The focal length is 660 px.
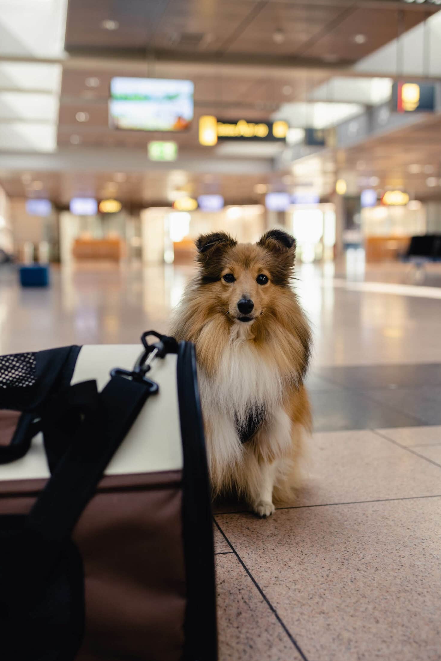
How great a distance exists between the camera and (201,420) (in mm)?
1403

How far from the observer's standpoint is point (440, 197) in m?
40.6

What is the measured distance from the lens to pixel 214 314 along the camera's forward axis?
2.17 meters

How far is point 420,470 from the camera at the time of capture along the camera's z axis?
2817mm

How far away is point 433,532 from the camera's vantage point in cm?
219

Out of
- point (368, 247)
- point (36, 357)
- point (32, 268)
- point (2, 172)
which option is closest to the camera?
point (36, 357)

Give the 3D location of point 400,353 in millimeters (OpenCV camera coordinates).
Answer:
(1577, 198, 5818)

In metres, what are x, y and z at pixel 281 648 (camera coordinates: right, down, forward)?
(0.14, 0.74, 1.55)

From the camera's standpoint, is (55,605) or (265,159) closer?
(55,605)

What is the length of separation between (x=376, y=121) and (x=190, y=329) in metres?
19.1

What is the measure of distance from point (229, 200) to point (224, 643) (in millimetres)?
41703

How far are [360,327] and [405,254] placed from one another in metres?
13.7

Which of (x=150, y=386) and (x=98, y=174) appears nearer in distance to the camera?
(x=150, y=386)

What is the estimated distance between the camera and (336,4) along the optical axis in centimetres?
1014

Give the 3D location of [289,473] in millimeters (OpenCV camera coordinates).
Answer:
(257, 536, 2480)

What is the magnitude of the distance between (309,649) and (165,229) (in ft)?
152

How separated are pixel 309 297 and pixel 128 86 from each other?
557 centimetres

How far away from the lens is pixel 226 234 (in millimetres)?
2208

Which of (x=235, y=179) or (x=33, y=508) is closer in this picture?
(x=33, y=508)

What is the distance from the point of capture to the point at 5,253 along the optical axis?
90.5ft

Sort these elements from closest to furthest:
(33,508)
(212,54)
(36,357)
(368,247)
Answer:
(33,508)
(36,357)
(212,54)
(368,247)

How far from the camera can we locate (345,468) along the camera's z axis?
2869 mm

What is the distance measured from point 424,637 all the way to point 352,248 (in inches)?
1535
